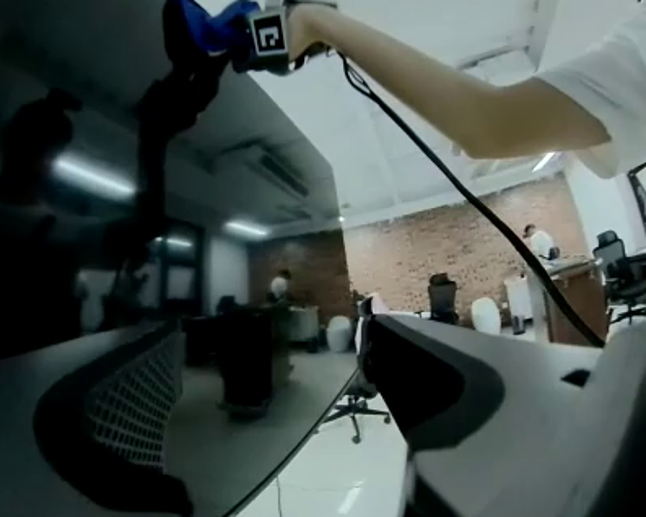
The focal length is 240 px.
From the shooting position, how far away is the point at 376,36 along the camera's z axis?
0.704 ft

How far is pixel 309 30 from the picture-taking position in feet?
0.703

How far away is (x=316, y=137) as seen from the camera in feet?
8.549

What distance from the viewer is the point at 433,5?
111.7 cm

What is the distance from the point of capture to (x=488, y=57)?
1.601 metres

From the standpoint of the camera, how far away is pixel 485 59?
1610mm

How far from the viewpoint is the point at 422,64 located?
221mm

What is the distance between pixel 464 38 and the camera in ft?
4.628

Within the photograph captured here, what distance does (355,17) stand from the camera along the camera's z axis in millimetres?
1179
